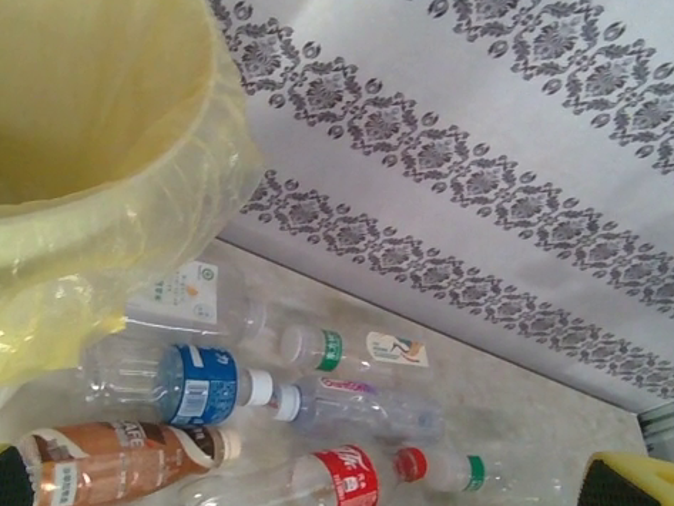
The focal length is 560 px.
Prompt: nearer the camera? the brown bottle near x=116, y=466 or the blue-labelled bottle near x=187, y=384
(a) the brown bottle
(b) the blue-labelled bottle
Response: (a)

Prompt: what is distance of the red-labelled bottle near x=322, y=488 to the camera
(a) 19.8 cm
(b) 44.3 cm
(c) 29.6 cm
(d) 66.4 cm
Response: (b)

Prompt: What's the range from the camera to pixel x=7, y=271?
(a) 28.4 cm
(b) 16.7 cm
(c) 9.8 cm
(d) 5.8 cm
Response: (b)

Prompt: What's the z-distance of pixel x=513, y=483 from the camera?
(a) 64.7 cm
(b) 136.1 cm
(c) 30.8 cm
Response: (a)

Prompt: whats closer to the camera pixel x=137, y=475 or pixel x=432, y=131
(a) pixel x=137, y=475
(b) pixel x=432, y=131
Response: (a)

Prompt: How far from the camera would you say pixel x=610, y=445 is?
(a) 79.6 cm
(b) 146.6 cm
Response: (a)

Prompt: Let me check the distance from the red-labelled bottle near x=322, y=488 to the brown bottle near x=116, y=466.
(a) 16.6 cm
(b) 9.8 cm
Response: (a)

Prompt: Could you estimate how far pixel x=564, y=170 is from the camera?
(a) 53.4 cm
(b) 12.0 cm
(c) 25.3 cm
(d) 5.7 cm
Response: (a)

